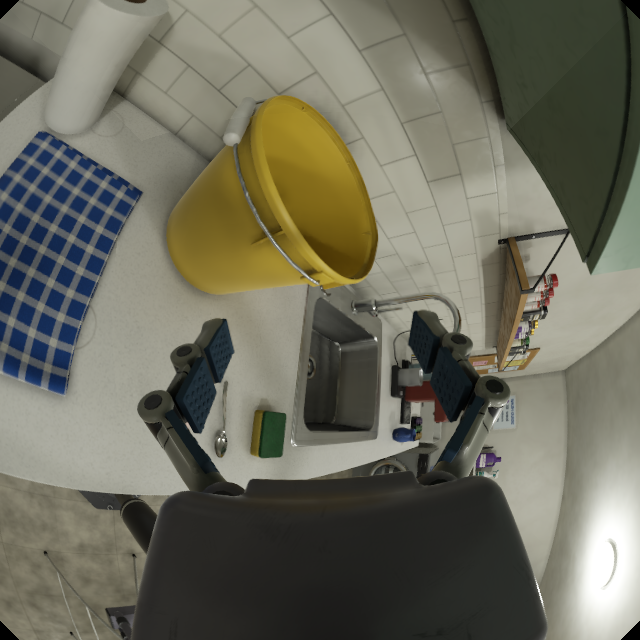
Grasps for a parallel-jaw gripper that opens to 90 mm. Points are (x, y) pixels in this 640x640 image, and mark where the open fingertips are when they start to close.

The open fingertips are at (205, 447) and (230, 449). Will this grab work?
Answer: Yes

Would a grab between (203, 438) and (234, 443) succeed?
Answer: Yes

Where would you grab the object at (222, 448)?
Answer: [[208, 439], [230, 444]]

